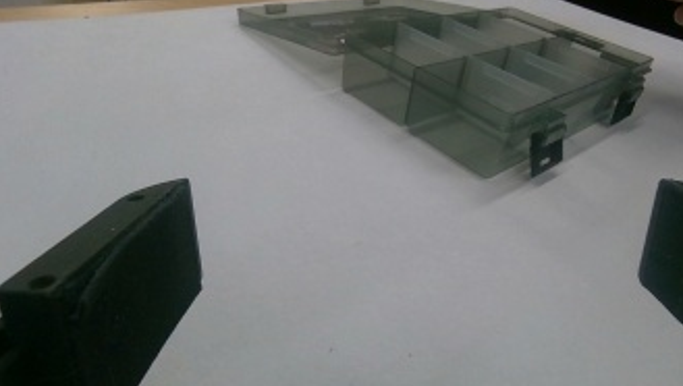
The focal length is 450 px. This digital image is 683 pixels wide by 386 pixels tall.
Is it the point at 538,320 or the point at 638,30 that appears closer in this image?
the point at 538,320

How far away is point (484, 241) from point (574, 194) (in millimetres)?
76

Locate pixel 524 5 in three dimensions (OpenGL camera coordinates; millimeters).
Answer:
(240, 246, -570)

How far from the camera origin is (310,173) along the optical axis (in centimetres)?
23.0

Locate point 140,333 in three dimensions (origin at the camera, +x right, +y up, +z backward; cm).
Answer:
(-3.1, -2.2, -7.3)

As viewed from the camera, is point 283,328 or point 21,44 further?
point 21,44

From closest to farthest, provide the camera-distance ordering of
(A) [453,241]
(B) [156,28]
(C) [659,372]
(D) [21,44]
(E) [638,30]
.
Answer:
(C) [659,372] → (A) [453,241] → (D) [21,44] → (B) [156,28] → (E) [638,30]

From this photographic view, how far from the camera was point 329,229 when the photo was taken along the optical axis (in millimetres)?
199

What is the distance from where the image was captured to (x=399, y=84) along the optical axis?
26.2cm

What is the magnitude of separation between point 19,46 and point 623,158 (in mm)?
400

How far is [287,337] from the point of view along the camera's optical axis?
15.4cm

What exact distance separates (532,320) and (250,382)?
10.5cm

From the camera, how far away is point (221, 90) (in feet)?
0.959

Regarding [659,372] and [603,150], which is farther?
[603,150]

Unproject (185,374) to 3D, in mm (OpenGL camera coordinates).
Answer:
(-47, -55, -141)

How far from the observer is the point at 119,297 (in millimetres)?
67

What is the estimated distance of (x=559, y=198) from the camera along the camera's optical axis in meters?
0.234

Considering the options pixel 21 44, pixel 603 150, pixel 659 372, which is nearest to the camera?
pixel 659 372

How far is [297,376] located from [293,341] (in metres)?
0.013

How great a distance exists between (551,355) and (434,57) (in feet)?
0.654

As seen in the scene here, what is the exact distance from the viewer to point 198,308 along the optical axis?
0.525ft

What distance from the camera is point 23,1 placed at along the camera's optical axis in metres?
2.192

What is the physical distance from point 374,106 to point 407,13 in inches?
9.08
